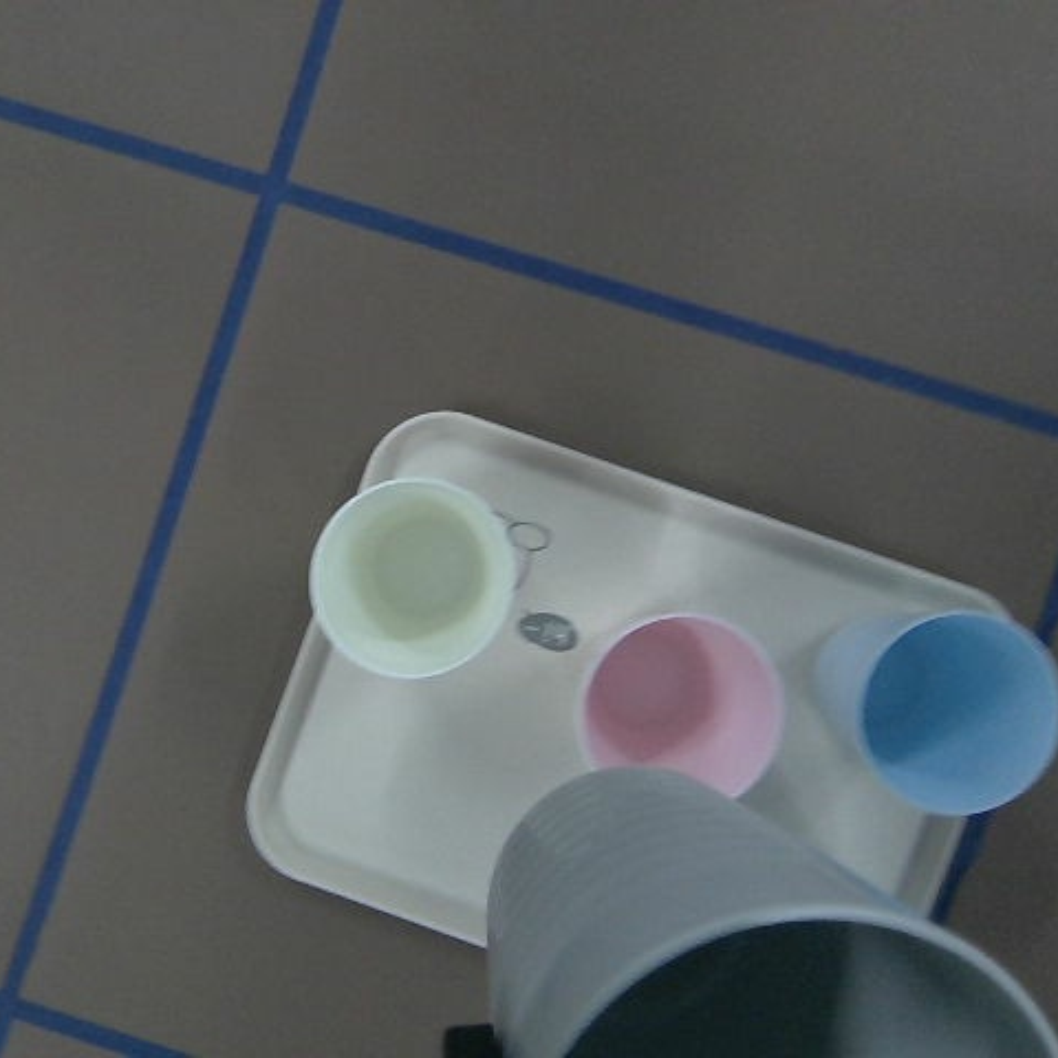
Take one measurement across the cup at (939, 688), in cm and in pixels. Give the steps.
Real span ≈ 8.1 cm
Edge pixels: (935, 615), (947, 815)
Span in pixels = √((947 - 935)² + (815 - 615)²) = 200 px
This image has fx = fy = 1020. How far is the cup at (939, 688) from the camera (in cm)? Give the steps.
Distance from the camera = focal length · real span / span in pixels = 1020 · 8.1 / 200 = 41.3 cm
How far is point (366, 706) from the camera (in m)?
0.475
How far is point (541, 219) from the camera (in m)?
0.470
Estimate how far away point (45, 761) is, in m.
0.481
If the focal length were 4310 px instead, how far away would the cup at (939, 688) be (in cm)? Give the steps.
Distance from the camera = focal length · real span / span in pixels = 4310 · 8.1 / 200 = 174.6 cm
